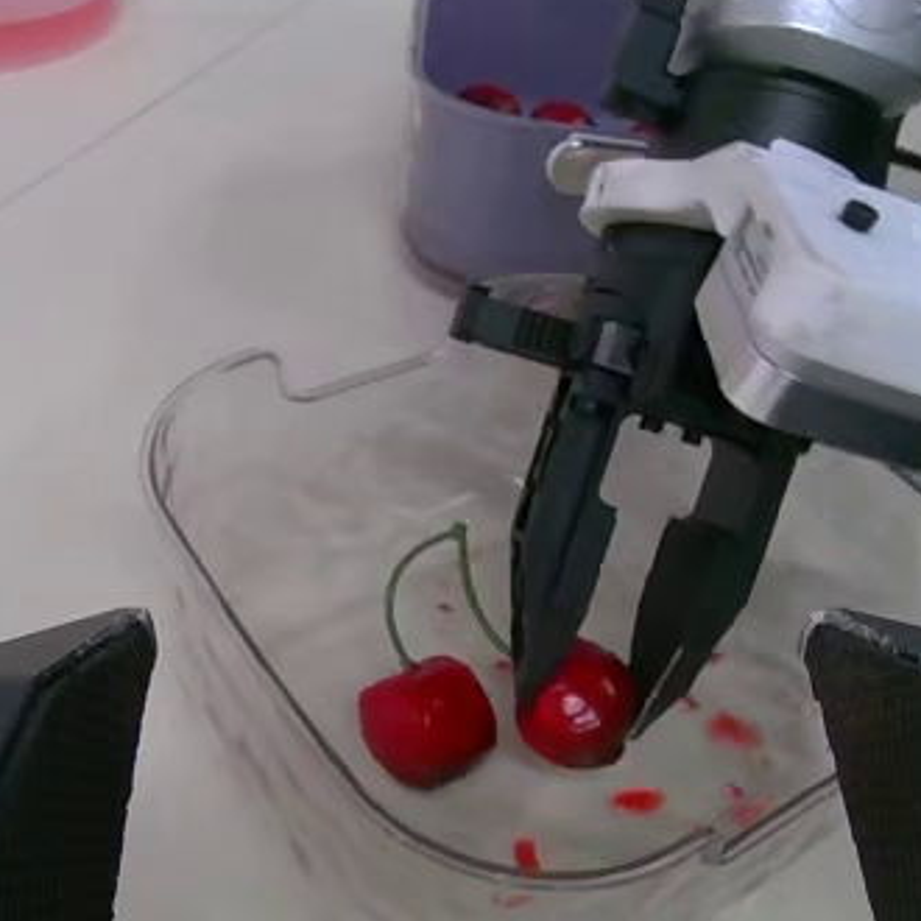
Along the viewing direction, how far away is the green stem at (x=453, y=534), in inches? It's 12.1in away.
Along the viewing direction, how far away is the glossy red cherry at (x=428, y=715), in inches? It's 9.9in away.
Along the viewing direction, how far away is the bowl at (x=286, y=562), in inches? It's 11.5in away.
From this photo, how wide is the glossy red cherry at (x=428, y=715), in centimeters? 3.0cm wide.
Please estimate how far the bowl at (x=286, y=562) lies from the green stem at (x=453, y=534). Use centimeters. I get 4.8cm.
